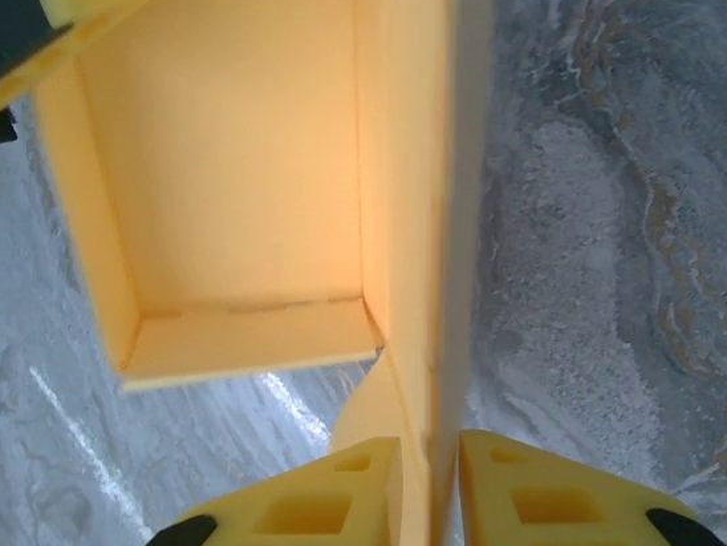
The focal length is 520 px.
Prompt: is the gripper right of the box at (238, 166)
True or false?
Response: True.

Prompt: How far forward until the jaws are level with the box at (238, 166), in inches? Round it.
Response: 5in.

